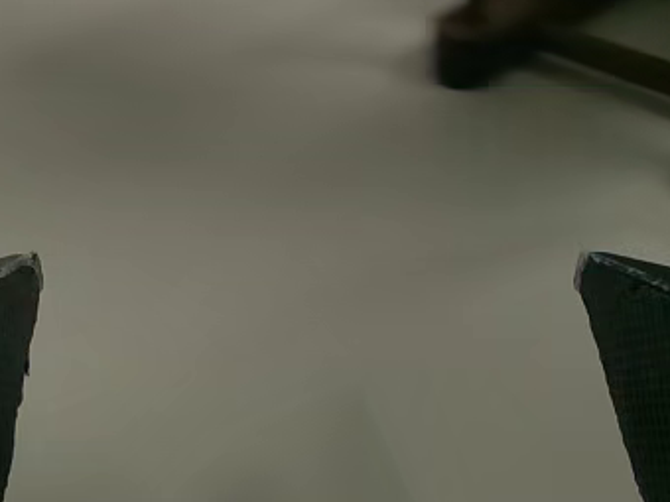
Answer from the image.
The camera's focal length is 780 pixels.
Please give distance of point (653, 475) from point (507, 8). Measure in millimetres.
Roughly 202 mm in a straight line.
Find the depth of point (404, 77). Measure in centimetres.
27.4 cm, roughly.
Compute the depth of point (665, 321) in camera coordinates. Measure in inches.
Its depth is about 3.4 in.
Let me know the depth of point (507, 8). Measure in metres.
The camera is 0.263 m from point (507, 8).
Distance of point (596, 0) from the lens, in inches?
Close to 11.4 in.
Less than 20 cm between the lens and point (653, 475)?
Yes
